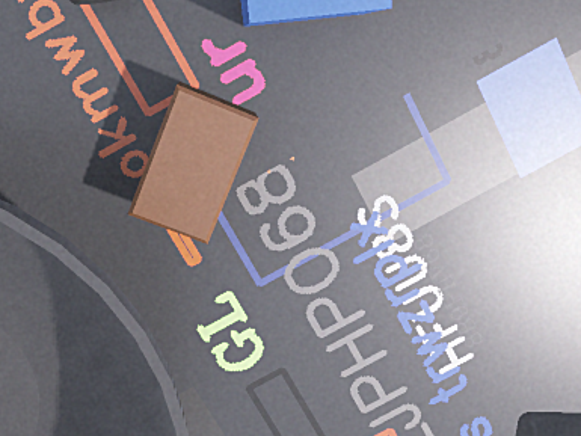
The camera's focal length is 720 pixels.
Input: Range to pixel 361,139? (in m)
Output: 0.230m
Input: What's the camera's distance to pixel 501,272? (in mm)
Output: 246mm
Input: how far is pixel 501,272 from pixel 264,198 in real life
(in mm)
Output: 84mm
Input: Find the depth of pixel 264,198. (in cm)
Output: 23.1cm
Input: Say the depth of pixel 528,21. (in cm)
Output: 22.7cm
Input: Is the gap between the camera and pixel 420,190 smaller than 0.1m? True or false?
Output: false
